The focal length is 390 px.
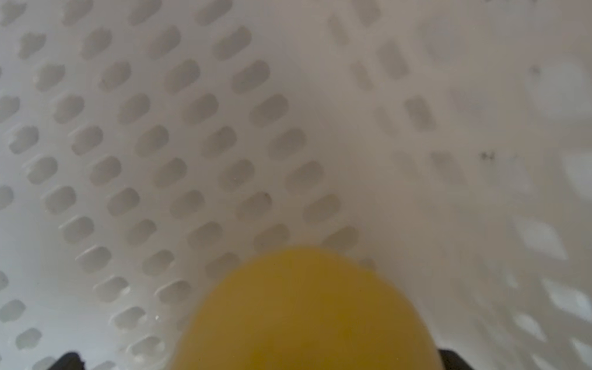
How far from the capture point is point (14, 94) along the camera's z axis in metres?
0.103

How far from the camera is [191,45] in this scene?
0.101 meters

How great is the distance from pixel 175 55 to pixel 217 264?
56mm

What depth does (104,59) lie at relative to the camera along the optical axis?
101 millimetres

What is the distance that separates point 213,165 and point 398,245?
54mm

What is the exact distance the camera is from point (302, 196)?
109mm

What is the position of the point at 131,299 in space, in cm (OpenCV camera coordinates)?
(-4.9, 3.1, 11.5)

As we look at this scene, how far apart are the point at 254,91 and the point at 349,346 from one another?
0.062 meters

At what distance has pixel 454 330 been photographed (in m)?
0.115

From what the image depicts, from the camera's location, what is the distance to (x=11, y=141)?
0.105 meters

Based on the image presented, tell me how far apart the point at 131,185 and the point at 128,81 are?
27 mm

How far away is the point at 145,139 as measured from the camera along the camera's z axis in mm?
106

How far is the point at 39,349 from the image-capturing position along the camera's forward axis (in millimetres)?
118

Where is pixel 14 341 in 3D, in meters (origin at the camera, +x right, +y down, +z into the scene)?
(-0.088, 0.045, 0.118)

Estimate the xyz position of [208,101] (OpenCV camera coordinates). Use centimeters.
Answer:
(-2.4, -2.2, 10.4)

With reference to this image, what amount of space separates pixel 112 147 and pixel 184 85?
27 mm

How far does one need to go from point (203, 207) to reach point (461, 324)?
2.98 inches

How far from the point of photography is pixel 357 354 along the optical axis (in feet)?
0.253
